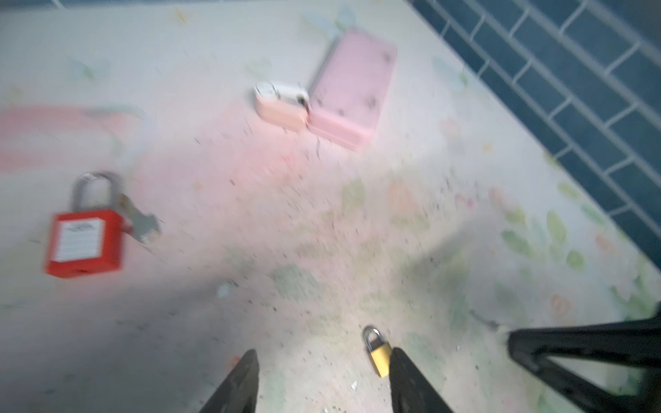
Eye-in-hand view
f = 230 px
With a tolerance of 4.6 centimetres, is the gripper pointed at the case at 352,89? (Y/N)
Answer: N
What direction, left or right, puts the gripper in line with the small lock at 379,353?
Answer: right
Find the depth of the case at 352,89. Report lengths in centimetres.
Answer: approximately 30.0 centimetres
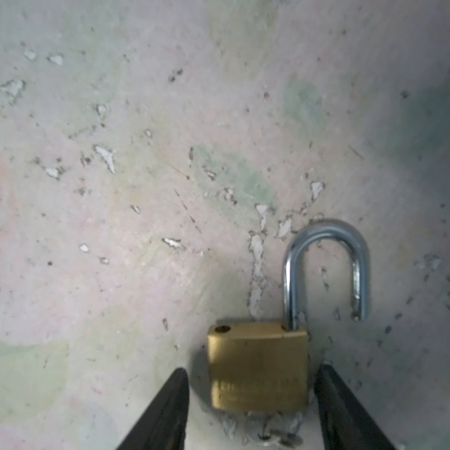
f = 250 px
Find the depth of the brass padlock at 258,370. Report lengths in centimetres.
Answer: approximately 8.7 centimetres
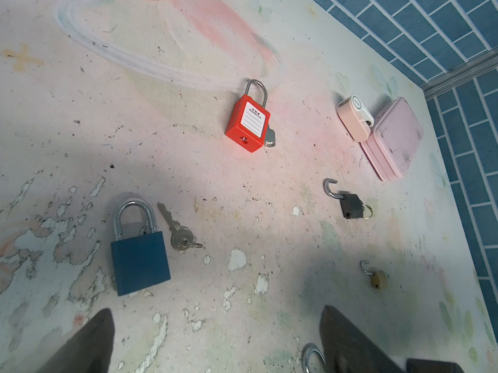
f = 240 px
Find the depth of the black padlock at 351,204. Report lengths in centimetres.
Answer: approximately 32.1 centimetres
